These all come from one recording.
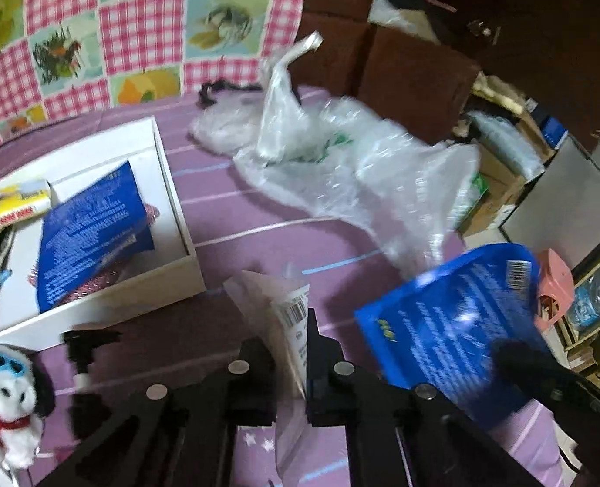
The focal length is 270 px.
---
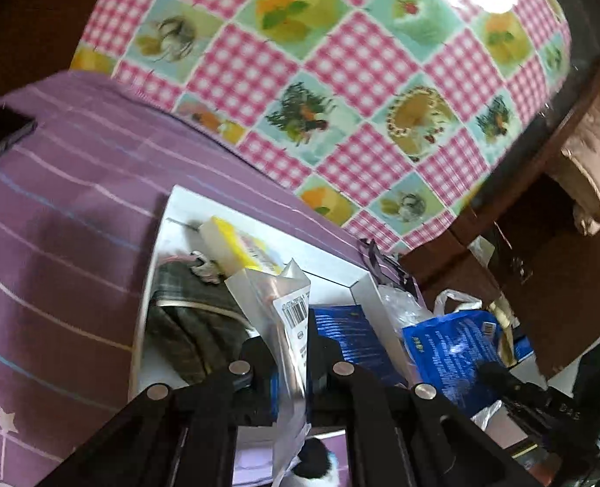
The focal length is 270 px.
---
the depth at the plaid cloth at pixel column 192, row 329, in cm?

12.9 centimetres

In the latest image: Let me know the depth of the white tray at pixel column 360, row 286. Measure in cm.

35.1 centimetres

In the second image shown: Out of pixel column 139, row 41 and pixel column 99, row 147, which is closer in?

Pixel column 99, row 147

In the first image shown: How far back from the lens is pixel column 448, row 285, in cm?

12.7 centimetres

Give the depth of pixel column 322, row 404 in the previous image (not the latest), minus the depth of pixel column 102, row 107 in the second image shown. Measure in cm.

-18.8 centimetres

